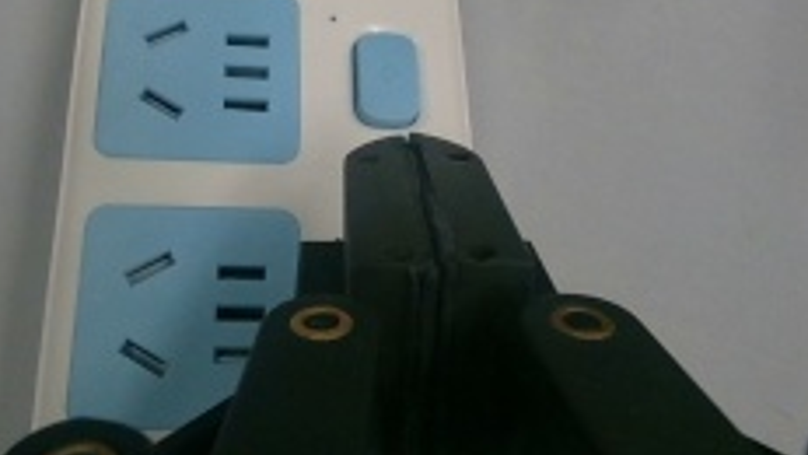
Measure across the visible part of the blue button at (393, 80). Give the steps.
Actual span ≈ 1.2 cm
Endpoints: (355, 80), (417, 80)
Span in the image = 417 − 355 = 62 px
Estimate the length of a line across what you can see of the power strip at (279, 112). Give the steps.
Actual span ≈ 6.9 cm
Endpoints: (75, 89), (468, 135)
Span in the image = √((468 − 75)² + (135 − 89)²) = 396 px
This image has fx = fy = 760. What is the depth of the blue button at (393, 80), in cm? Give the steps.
Distance = focal length × actual span / span in the image = 760 × 1.2 / 62 = 14.7 cm
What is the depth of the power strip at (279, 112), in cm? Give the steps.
Distance = focal length × actual span / span in the image = 760 × 6.9 / 396 = 13.2 cm
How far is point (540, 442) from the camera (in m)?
0.07
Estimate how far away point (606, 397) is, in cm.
6.1
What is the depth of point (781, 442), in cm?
15.5
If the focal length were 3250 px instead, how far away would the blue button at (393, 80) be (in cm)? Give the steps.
Distance = focal length × actual span / span in the image = 3250 × 1.2 / 62 = 62.9 cm
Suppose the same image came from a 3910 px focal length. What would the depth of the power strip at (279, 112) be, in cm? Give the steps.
Distance = focal length × actual span / span in the image = 3910 × 6.9 / 396 = 68.1 cm
